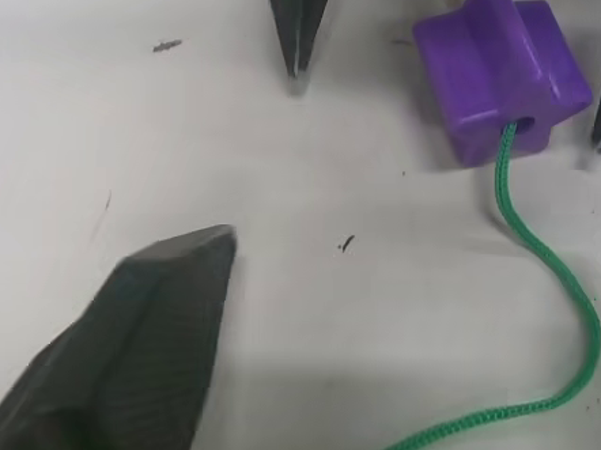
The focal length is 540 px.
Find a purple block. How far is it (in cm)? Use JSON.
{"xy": [502, 68], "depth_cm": 11.3}
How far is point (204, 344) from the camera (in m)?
0.08
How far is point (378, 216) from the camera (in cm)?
12.2
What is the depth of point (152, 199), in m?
0.12
